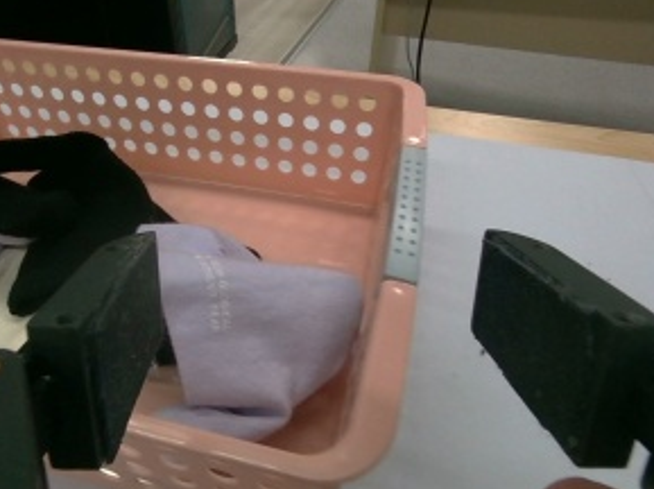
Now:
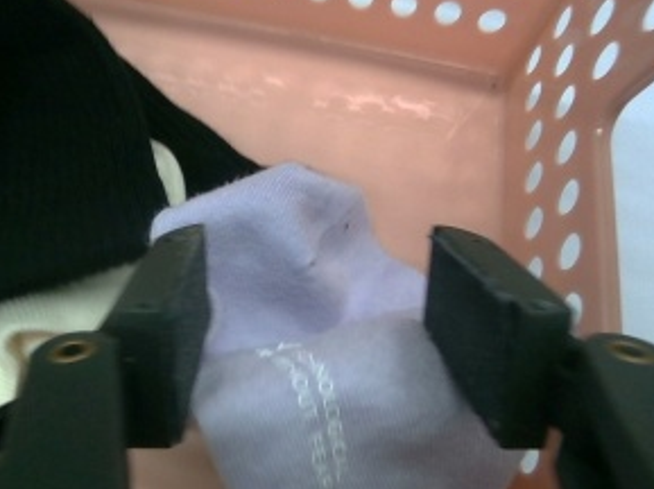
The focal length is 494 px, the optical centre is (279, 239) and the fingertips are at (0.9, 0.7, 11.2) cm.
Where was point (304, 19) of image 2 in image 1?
[255, 180]
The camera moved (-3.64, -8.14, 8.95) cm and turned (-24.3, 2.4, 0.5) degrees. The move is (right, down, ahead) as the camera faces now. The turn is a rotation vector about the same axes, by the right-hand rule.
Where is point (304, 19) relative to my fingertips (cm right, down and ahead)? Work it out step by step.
Same point in image 1: (255, 180)
Lens distortion: small
Corrected for the turn = (255, 180) rotated by (24.3, -2.4, -0.5) degrees = (227, -59)
Shift in y = -59 - 19 = -78 px
Pixels from centre = -59 - 239 = -298 px
Depth = (focal length · move down - pixels from centre · move ahead) / shift = (494 · (-8.14) - (-298) · 8.95) / (-78) = (-4021.16 - (-2667.1)) / (-78) = -1354.06 / (-78) = 17.4 cm
Right of the camera = (x - centre x) · depth / focal length = (304 - 279) · 17.4 / 494 = 0.9 cm
Down from the camera = (y - centre y) · depth / focal length = (19 - 239) · 17.4 / 494 = -7.7 cm
From the fingertips = (right, down, depth) - fingertips = (0.9, -7.7, 17.4) - (0.9, 0.7, 11.2) = (0.0, -8.4, 6.2) cm
Would closing now pinch that exact spot? no
